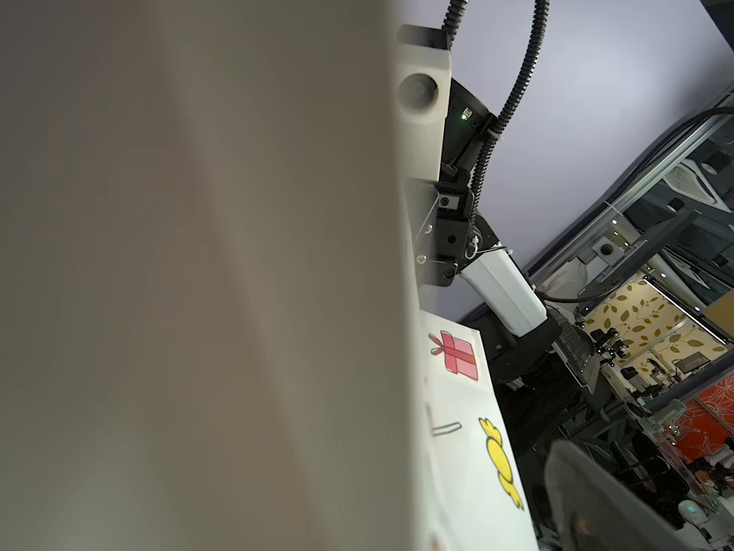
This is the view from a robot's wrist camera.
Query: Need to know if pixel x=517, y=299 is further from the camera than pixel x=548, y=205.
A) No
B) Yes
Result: A
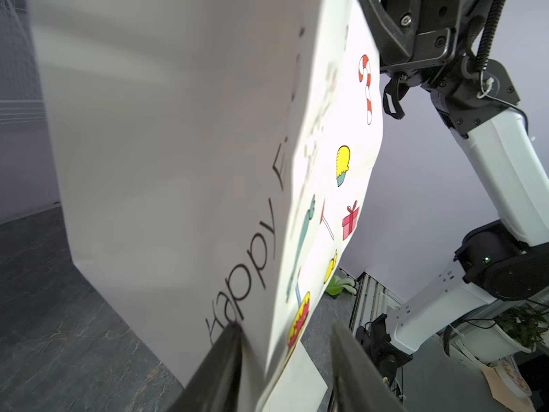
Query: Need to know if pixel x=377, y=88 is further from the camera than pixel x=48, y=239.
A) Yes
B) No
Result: B
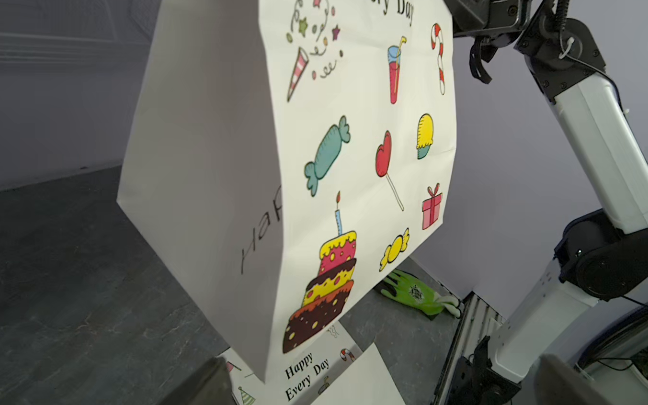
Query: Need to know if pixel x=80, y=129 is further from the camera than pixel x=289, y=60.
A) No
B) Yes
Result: B
